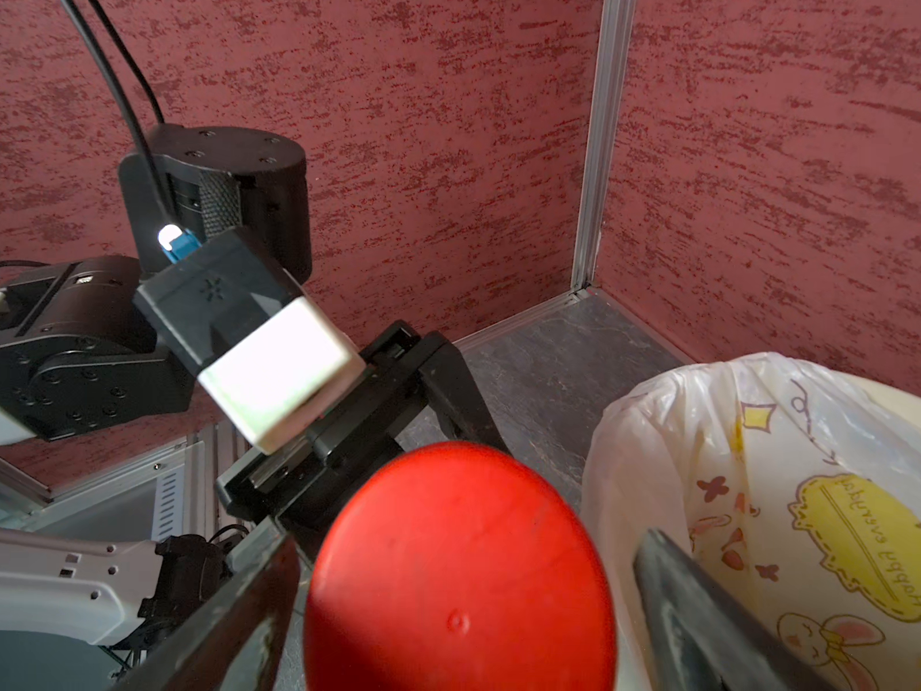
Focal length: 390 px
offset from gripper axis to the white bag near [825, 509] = right: 9.8 inches; down: 5.2 inches
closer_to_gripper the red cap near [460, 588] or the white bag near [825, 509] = the red cap
